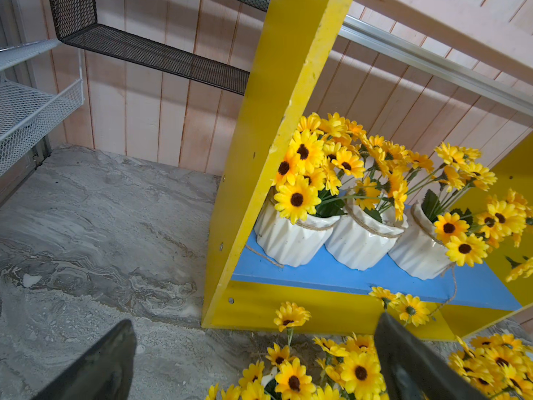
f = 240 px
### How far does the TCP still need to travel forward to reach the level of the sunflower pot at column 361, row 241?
18.1 cm

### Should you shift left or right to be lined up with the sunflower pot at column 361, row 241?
right

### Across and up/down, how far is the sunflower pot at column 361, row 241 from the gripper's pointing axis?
right: 13.3 cm and down: 10.5 cm

